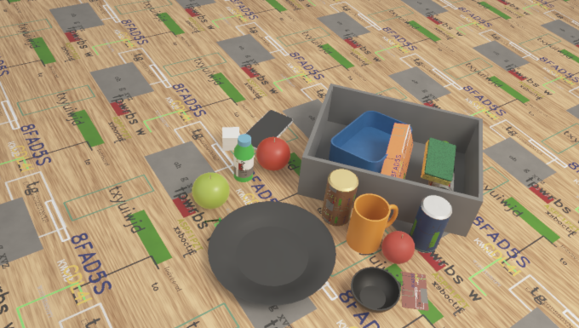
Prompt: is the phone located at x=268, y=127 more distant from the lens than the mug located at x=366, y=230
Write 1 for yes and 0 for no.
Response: 1

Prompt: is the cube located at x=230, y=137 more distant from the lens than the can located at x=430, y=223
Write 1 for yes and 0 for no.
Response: 1

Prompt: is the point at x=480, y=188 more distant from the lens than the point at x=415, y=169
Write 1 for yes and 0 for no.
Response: 0

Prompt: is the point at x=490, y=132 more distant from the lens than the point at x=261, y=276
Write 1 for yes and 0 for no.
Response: 1

